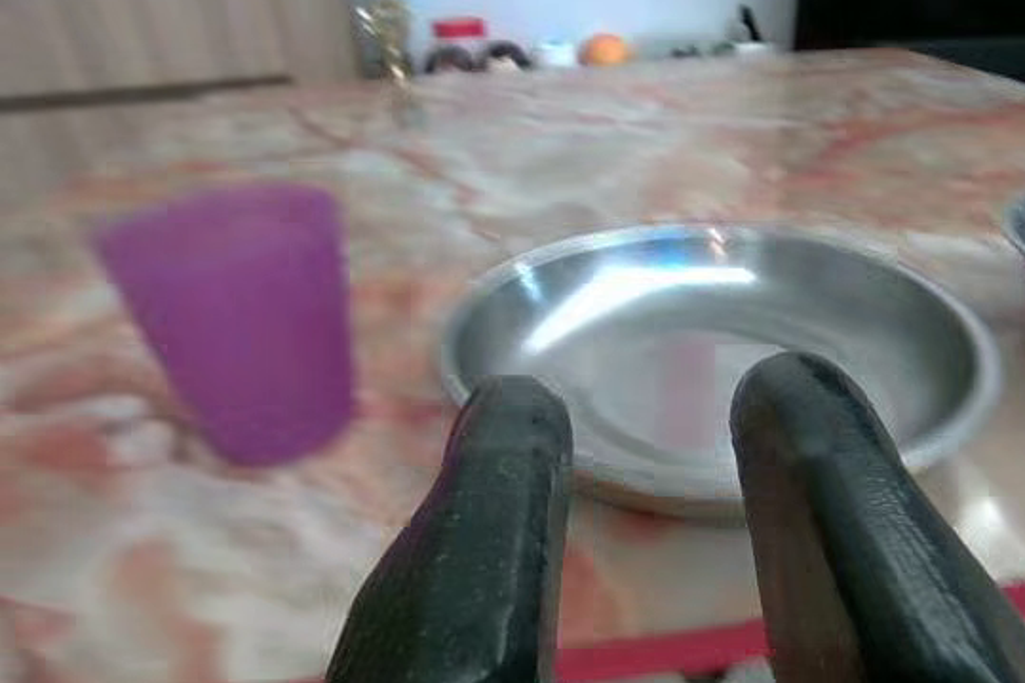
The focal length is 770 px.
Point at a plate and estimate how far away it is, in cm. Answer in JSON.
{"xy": [717, 347], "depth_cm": 31.9}
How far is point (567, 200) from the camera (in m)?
0.51
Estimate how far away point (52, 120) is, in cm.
99.9
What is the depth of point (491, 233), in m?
0.46
